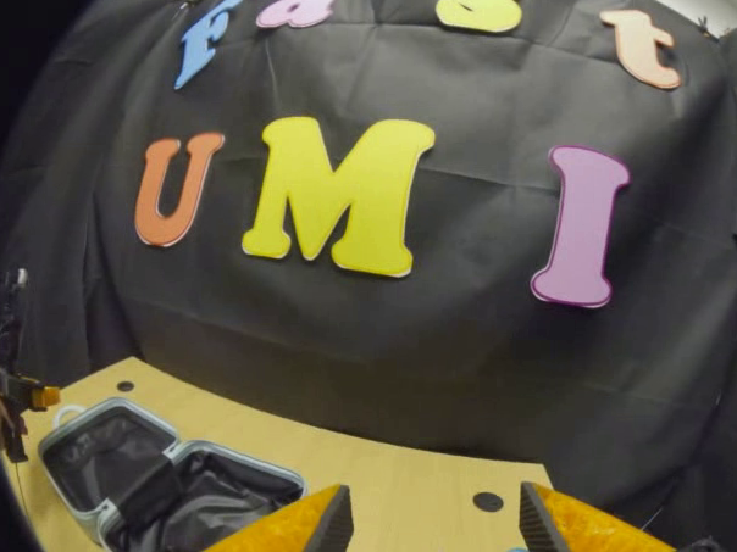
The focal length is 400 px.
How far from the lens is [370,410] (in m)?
0.81

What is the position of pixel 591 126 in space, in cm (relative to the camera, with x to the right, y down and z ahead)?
(41.9, -36.6, 66.7)

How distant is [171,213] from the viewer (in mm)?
937

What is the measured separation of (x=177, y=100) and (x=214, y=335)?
74.0 centimetres

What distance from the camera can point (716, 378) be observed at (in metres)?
0.64

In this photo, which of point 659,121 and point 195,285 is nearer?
point 659,121

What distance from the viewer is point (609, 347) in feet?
2.23

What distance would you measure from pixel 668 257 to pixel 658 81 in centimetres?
47.2

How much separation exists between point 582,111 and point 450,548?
3.075 ft

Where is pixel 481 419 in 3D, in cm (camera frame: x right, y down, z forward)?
(23.0, 33.1, 75.0)

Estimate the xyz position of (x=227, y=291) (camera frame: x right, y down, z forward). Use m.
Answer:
(-0.324, 0.029, 0.885)

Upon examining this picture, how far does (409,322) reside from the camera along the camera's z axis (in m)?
0.76

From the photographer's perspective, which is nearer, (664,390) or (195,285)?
(664,390)

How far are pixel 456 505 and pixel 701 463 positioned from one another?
66.7 cm

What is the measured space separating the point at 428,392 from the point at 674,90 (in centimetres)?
95.2

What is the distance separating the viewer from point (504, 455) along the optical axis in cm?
74.4

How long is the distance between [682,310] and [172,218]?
3.965ft

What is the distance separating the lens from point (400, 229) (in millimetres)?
769

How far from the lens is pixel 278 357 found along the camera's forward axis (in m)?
0.85

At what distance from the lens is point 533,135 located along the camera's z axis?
2.292 feet
